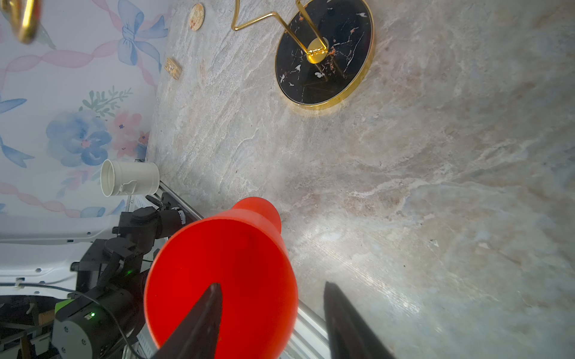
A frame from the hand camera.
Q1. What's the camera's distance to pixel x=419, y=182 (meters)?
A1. Pixel x=419, y=182 sits about 0.252 meters away.

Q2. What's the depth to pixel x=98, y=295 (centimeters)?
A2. The depth is 25.5 centimeters.

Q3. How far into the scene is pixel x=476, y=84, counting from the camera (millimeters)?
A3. It's 224 millimeters away.

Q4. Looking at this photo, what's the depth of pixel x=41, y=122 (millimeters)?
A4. It's roughly 484 millimeters from the lens.

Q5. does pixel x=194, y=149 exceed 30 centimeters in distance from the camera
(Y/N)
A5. Y.

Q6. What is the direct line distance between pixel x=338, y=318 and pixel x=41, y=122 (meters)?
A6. That's roughly 0.732 meters.

